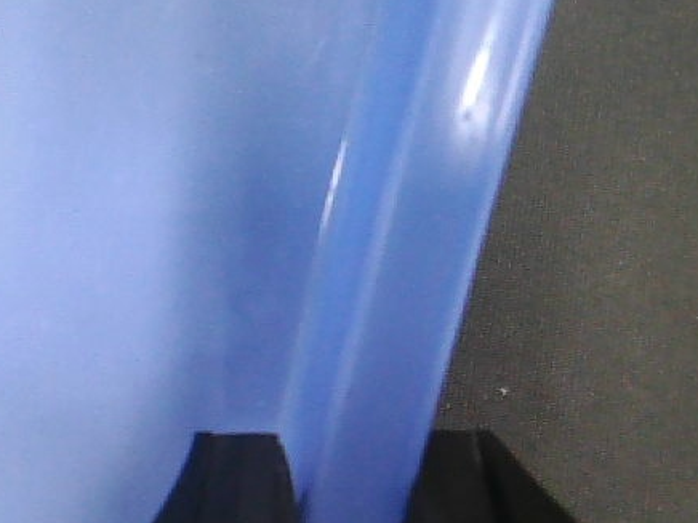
What's the range from the camera to the spot at (5, 379)? In centimeters, please. 14.6
How far off is the spot at (695, 491) from whoever took this picture? In centimeters, please. 27.8
How far away from the viewer does the spot at (482, 407) sit? In centimeters, please. 22.8
